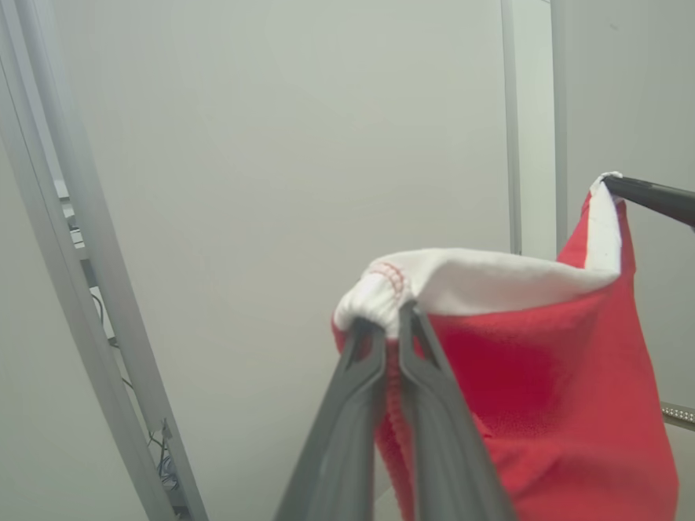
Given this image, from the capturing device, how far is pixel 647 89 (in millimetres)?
727

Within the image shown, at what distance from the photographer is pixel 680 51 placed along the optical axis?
2.220ft

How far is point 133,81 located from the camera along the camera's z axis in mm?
475

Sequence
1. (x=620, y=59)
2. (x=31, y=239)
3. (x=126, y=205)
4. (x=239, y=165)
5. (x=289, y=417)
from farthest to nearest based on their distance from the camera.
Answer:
(x=620, y=59)
(x=289, y=417)
(x=239, y=165)
(x=126, y=205)
(x=31, y=239)

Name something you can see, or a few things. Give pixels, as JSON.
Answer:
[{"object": "white band", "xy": [491, 278]}]

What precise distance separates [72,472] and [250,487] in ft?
0.858

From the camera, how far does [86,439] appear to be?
18.69 inches

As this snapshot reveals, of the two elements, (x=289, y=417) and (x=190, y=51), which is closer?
(x=190, y=51)

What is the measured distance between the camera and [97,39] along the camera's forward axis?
448 mm

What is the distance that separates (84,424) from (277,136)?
44.0cm

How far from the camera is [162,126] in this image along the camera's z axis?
49.8 centimetres

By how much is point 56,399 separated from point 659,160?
3.553ft

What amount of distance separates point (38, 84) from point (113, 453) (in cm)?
42.2

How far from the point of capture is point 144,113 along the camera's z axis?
0.486 meters

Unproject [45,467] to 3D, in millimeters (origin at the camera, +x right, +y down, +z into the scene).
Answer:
(-350, 240, 458)

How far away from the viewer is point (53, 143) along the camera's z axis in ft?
1.366

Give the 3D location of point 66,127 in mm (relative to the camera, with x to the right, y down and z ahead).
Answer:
(-278, -132, 415)

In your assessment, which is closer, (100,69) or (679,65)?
(100,69)
